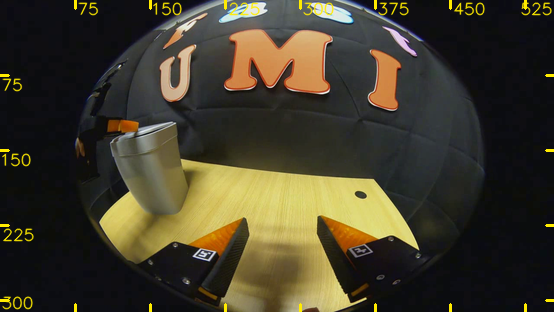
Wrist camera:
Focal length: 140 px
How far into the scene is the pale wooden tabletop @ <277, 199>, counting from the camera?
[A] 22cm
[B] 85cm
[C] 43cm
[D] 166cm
[C] 43cm
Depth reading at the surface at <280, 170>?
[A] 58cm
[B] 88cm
[A] 58cm
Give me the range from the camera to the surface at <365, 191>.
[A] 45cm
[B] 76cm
[A] 45cm
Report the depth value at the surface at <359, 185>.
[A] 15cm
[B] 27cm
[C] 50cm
[C] 50cm
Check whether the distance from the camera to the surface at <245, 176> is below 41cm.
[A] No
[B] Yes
[A] No
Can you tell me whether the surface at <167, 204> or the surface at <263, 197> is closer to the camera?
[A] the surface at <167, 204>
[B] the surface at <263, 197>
[A] the surface at <167, 204>
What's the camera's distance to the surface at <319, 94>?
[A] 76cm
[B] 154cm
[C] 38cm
[C] 38cm
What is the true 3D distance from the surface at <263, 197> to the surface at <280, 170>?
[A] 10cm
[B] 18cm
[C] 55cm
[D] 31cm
[B] 18cm
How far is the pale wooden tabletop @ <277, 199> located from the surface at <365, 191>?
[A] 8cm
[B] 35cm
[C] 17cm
[B] 35cm
